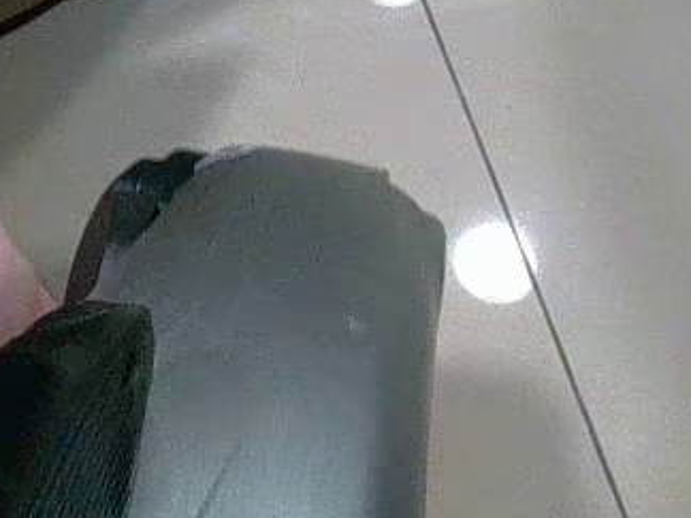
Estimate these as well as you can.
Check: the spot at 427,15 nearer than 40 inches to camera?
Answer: yes
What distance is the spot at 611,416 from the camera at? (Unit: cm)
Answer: roughly 49.0 centimeters
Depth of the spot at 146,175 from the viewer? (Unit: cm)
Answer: roughly 19.9 centimeters
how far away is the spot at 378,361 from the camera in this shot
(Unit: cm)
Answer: roughly 14.7 centimeters
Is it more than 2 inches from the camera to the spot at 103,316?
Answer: yes
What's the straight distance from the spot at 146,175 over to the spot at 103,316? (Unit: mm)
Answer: roughly 109 millimeters
